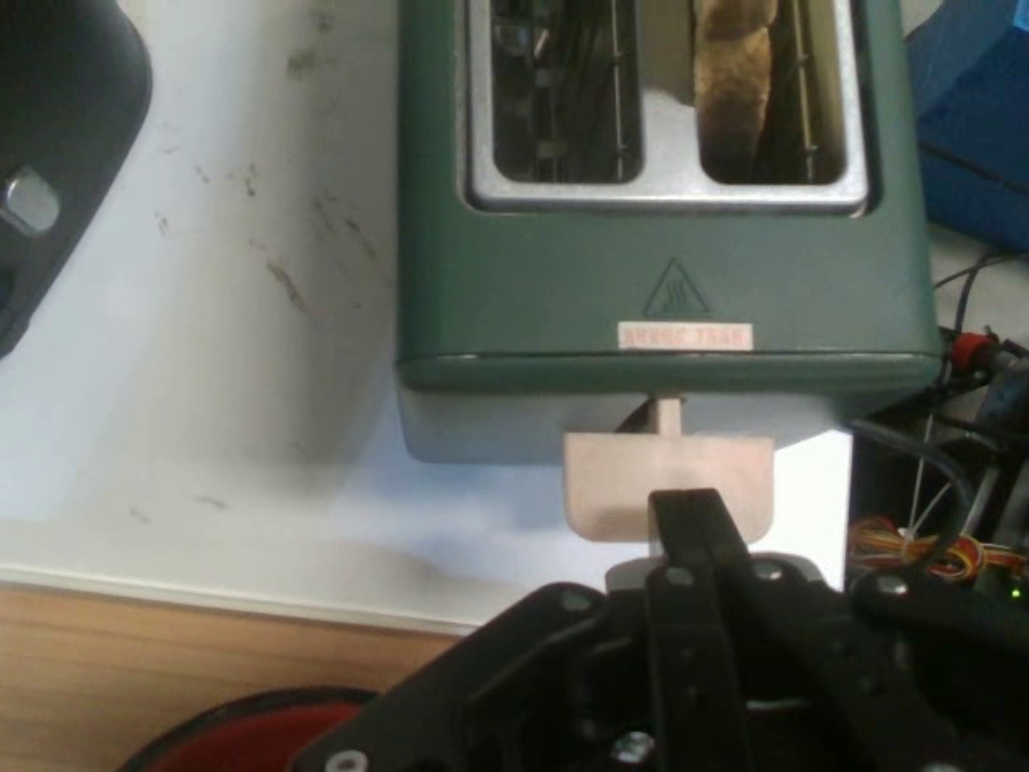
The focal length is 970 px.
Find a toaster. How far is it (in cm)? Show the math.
Position in the image: (663, 193)
Edges: (399, 231), (925, 231)
Apparent size = 925 - 399 = 526 px
Physical size ≈ 12.2 cm
Depth = focal length · physical size / apparent size = 970 · 12.2 / 526 = 22.5 cm
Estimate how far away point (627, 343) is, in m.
0.213
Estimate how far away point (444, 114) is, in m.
0.221
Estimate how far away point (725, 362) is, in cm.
21.6
